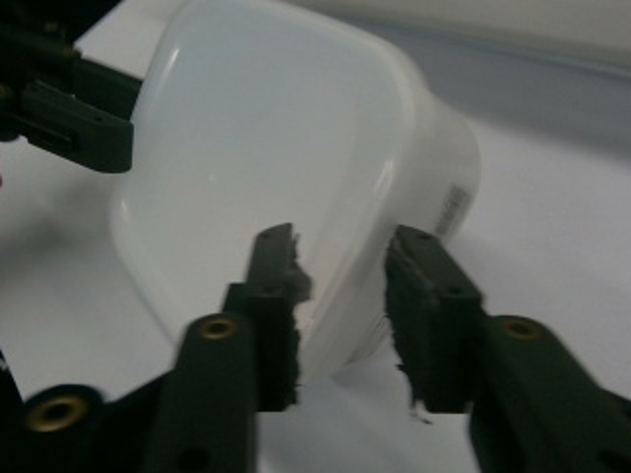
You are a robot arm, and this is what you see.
Taking depth into account, point 135,290 and point 426,334 are 196 millimetres apart.
In the comparison between point 135,290 and point 452,341, the closer to the camera is point 452,341.
From the look of it, point 164,146 is 173 millimetres from the camera.
Point 426,253 and point 486,123 are 150 millimetres apart.
Point 426,334 appears at a camera distance of 74 millimetres.
Compared with point 426,253, point 564,324 is farther from the lens by 69 millimetres.
Point 486,123 lies at roughly 211 millimetres from the camera.
